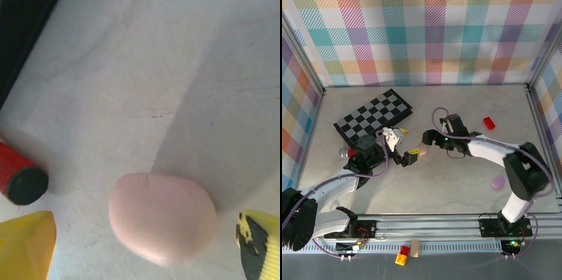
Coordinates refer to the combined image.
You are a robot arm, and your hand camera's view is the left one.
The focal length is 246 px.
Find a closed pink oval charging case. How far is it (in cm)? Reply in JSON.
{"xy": [162, 217], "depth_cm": 11.4}
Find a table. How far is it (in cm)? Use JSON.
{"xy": [207, 62], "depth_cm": 12.8}
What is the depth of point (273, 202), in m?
0.11
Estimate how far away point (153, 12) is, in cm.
15.1
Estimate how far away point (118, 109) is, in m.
0.17
